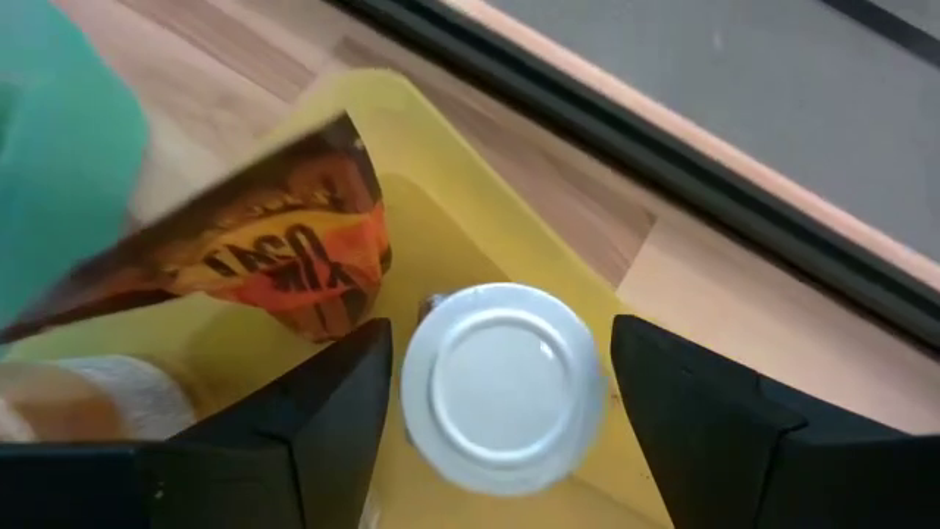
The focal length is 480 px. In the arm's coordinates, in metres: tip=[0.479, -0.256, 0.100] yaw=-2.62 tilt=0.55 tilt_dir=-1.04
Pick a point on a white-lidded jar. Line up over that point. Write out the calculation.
White-lidded jar: at (503, 385)
Spot straight below the gripper: (514, 343)
Offset right in the picture ≈ -0.003 m
Offset up in the picture ≈ -0.010 m
Picture right, in the arm's axes = (cos(yaw), sin(yaw)) = (cos(-2.62), sin(-2.62)) = (-0.867, -0.498)
Picture up, in the arm's axes = (-sin(yaw), cos(yaw)) = (0.498, -0.867)
Move = offset right × picture right + offset up × picture up = -0.003 × (-0.867, -0.498) + (-0.010) × (0.498, -0.867) = (-0.002, 0.010) m
New position = tip + move = (0.479, -0.256) + (-0.002, 0.010) = (0.477, -0.246) m
Distance to move = √((-0.002)² + 0.010²) = 0.010 m
Lined up already (within 0.02 m)? 0.010 < 0.02, so yes
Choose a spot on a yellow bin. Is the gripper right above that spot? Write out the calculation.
Yellow bin: at (441, 206)
Spot straight below the gripper: (514, 343)
Offset right in the picture ≈ -0.024 m
Offset up in the picture ≈ 0.063 m
Picture right, in the arm's axes = (cos(yaw), sin(yaw)) = (cos(-2.62), sin(-2.62)) = (-0.867, -0.498)
Picture up, in the arm's axes = (-sin(yaw), cos(yaw)) = (0.498, -0.867)
Move = offset right × picture right + offset up × picture up = -0.024 × (-0.867, -0.498) + 0.063 × (0.498, -0.867) = (0.052, -0.043) m
New position = tip + move = (0.479, -0.256) + (0.052, -0.043) = (0.531, -0.299) m
Distance to move = √(0.052² + (-0.043)²) = 0.067 m
Lined up (within 0.02 m)? 0.067 ≥ 0.02, so no
